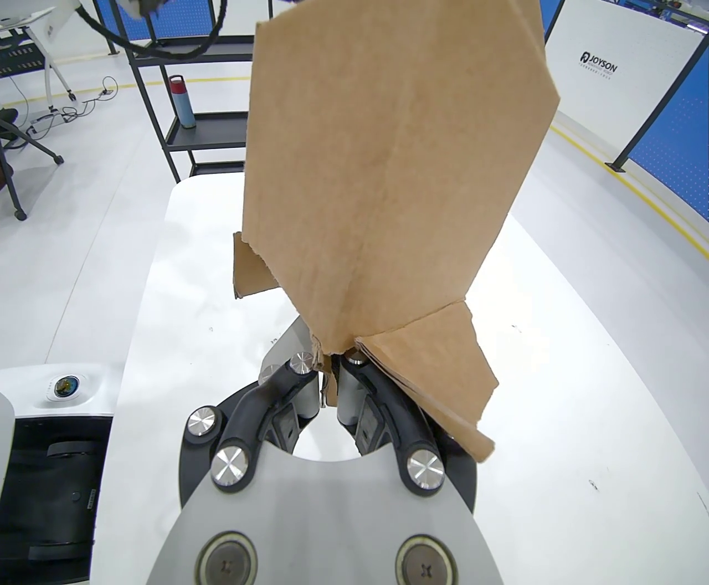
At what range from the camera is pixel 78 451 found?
0.559 meters

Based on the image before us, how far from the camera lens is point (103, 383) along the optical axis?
569 millimetres

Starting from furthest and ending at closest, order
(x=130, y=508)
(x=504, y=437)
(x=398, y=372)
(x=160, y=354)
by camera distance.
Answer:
(x=160, y=354)
(x=504, y=437)
(x=130, y=508)
(x=398, y=372)

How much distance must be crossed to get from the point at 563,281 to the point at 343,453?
1.296 ft

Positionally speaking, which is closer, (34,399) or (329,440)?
(329,440)

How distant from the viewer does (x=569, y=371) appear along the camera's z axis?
29.2 centimetres

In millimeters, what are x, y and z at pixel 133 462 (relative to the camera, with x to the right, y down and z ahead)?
(-176, 156, 230)

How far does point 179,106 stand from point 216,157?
1.565 ft

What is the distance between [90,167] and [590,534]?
7.597 feet

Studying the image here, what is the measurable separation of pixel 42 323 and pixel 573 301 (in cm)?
151.5

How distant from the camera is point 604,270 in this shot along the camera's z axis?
1.274 meters

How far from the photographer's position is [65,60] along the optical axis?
103.20 inches

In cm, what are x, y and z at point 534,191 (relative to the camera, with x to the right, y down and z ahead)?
(134.1, -64.0, 166.1)

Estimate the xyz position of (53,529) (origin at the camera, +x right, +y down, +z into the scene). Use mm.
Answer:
(-545, 476, 463)

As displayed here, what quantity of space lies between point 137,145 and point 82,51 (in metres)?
2.533

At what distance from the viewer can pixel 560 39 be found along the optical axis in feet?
6.683

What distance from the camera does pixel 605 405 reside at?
270 mm

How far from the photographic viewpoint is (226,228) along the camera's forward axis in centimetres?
40.6

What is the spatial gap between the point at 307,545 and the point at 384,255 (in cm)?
6.4

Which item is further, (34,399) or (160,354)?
(34,399)

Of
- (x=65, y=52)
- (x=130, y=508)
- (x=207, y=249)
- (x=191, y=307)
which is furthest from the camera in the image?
(x=65, y=52)

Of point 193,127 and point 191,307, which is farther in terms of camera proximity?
point 193,127

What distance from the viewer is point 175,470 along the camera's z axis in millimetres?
229
